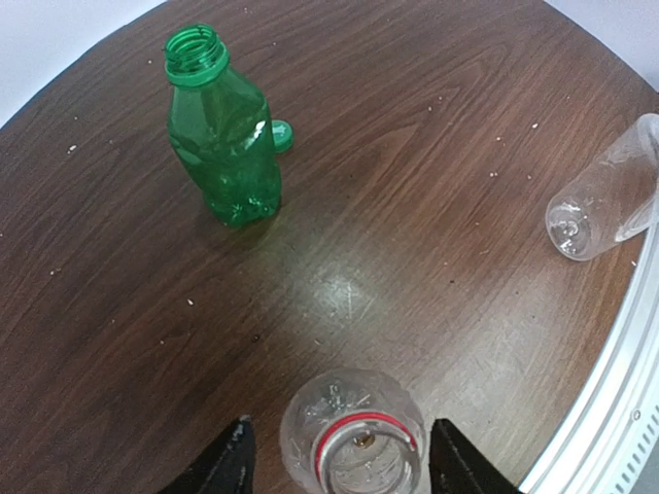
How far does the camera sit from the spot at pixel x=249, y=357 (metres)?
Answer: 0.234 m
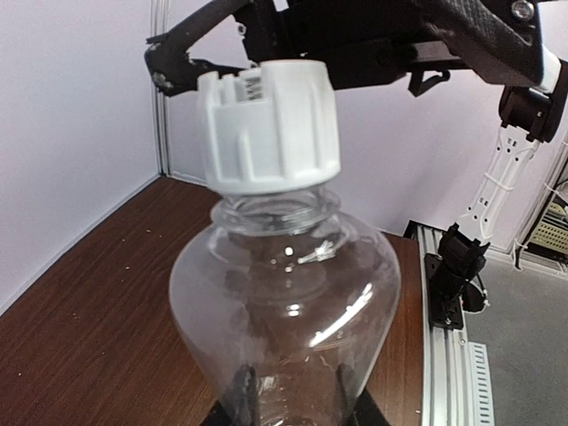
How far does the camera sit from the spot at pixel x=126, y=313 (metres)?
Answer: 0.419 m
